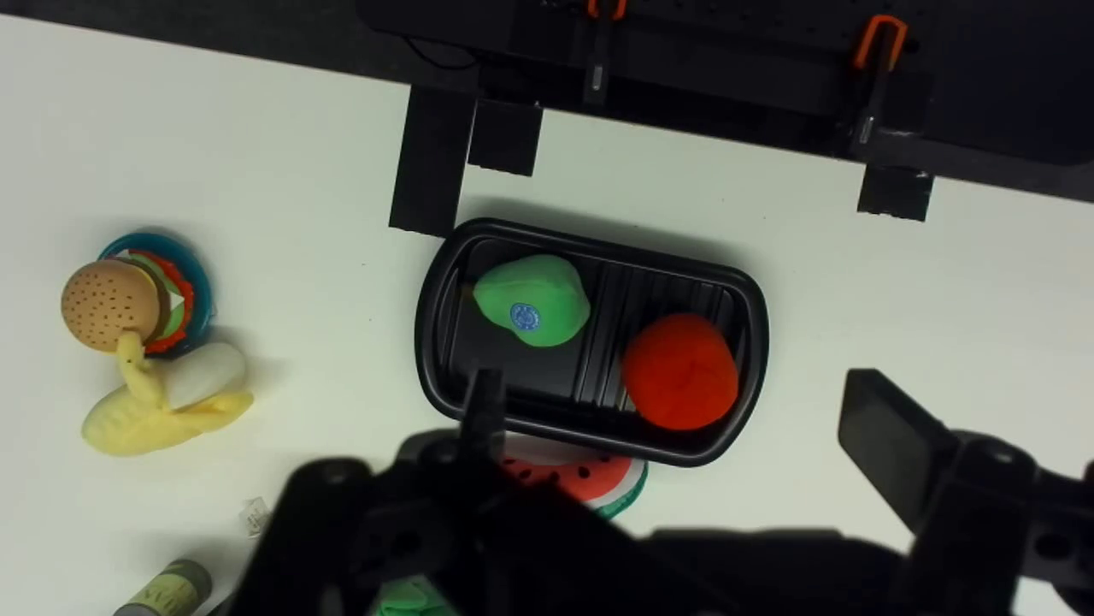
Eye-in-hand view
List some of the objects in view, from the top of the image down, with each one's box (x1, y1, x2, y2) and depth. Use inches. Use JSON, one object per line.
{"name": "black tray", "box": [415, 219, 769, 466], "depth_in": 19.3}
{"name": "blue plate", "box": [98, 233, 213, 358], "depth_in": 18.9}
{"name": "toy hamburger", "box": [62, 234, 211, 357], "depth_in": 17.5}
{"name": "green plush toy", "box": [473, 254, 590, 347], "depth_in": 16.6}
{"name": "red plush ball", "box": [623, 314, 738, 430], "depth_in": 16.4}
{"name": "yellow banana toy", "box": [81, 331, 253, 456], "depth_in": 17.9}
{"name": "watermelon slice toy", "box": [503, 448, 648, 519], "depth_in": 18.2}

